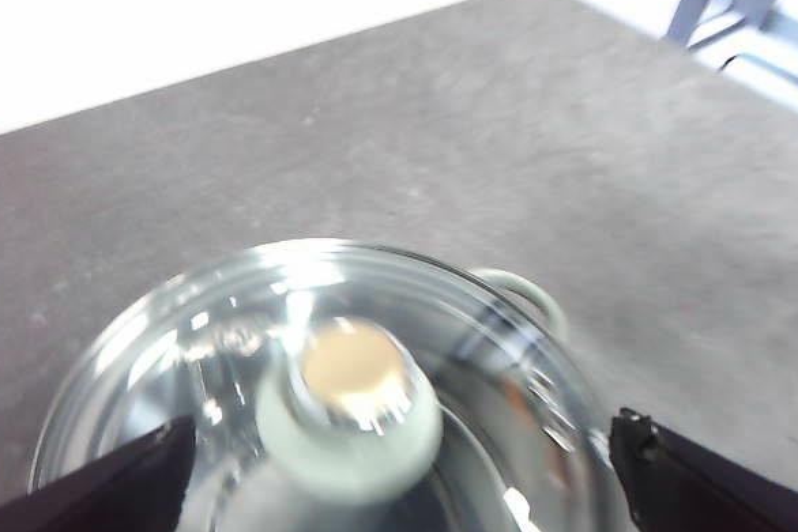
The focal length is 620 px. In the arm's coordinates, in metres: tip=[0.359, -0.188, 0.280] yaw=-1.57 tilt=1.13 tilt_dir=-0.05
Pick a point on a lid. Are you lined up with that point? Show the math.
Lid: at (410, 525)
Where the gripper would land if lowered straight down: below the picture
Error right in the picture ≈ 0.025 m
Error up in the picture ≈ 0.084 m
Picture right, in the arm's axes = (cos(yaw), sin(yaw)) = (cos(-1.57), sin(-1.57)) = (0.001, -1.000)
Picture up, in the arm's axes = (-sin(yaw), cos(yaw)) = (1.000, 0.001)
Move = error right × picture right + error up × picture up = 0.025 × (0.001, -1.000) + 0.084 × (1.000, 0.001) = (0.084, -0.025) m
Goal = tip + move = (0.359, -0.188) + (0.084, -0.025) = (0.443, -0.213) m
Length of the move = √(0.084² + (-0.025)²) = 0.088 m
Lined up (within 0.02 m)? 0.088 ≥ 0.02, so no
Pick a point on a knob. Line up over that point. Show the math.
Knob: at (352, 412)
Where the gripper would land if lowered straight down: below the picture
Error right in the picture ≈ -0.012 m
Error up in the picture ≈ 0.053 m
Picture right, in the arm's axes = (cos(yaw), sin(yaw)) = (cos(-1.57), sin(-1.57)) = (0.001, -1.000)
Picture up, in the arm's axes = (-sin(yaw), cos(yaw)) = (1.000, 0.001)
Move = error right × picture right + error up × picture up = -0.012 × (0.001, -1.000) + 0.053 × (1.000, 0.001) = (0.053, 0.012) m
Goal = tip + move = (0.359, -0.188) + (0.053, 0.012) = (0.412, -0.176) m
Length of the move = √(0.053² + 0.012²) = 0.054 m
Lined up to begin with (within 0.02 m)? 0.054 ≥ 0.02, so no
